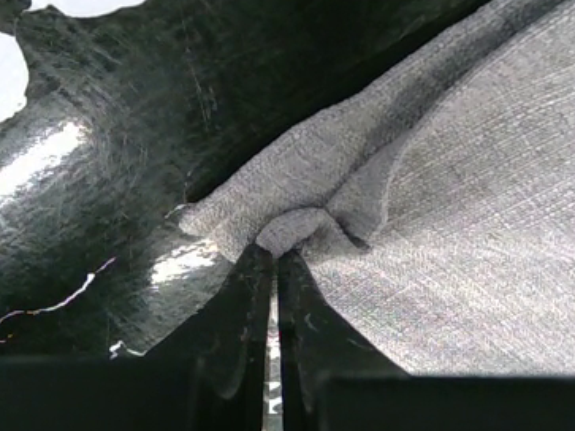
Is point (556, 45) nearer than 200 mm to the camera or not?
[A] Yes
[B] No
A
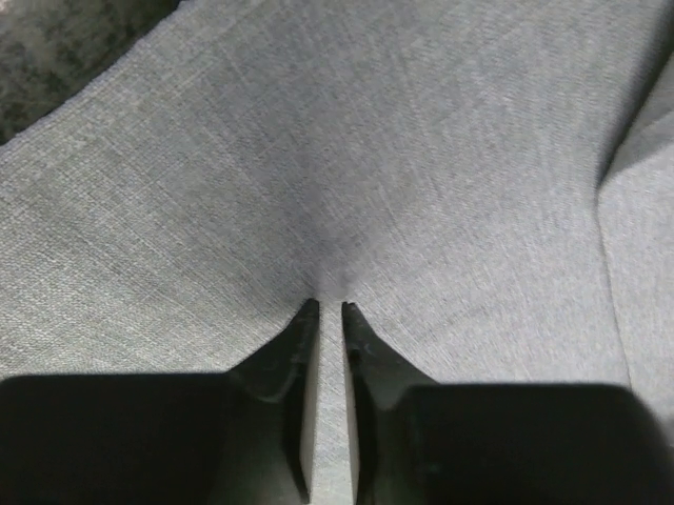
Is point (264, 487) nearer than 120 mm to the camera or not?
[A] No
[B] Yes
B
